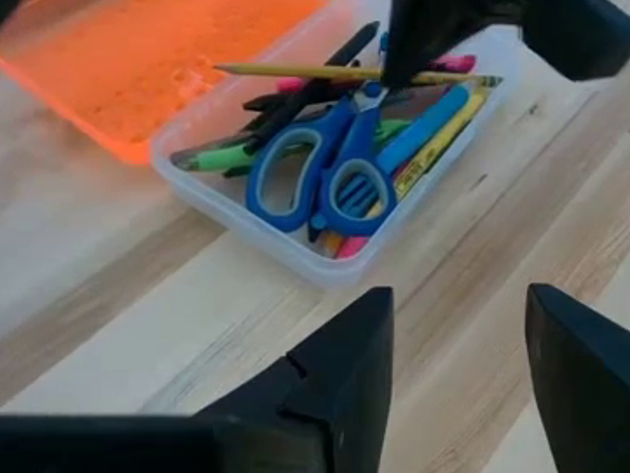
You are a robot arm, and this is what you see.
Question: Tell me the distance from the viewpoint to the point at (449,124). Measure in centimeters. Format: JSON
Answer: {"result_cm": 33.4}

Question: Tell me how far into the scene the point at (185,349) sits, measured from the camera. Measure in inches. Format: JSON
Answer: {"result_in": 11.0}

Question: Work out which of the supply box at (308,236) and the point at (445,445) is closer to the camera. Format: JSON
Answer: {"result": "point at (445,445)"}

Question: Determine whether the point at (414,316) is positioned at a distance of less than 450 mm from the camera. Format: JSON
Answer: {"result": true}

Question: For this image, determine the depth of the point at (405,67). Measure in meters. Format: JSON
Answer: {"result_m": 0.300}

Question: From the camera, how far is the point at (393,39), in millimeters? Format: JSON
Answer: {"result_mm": 297}

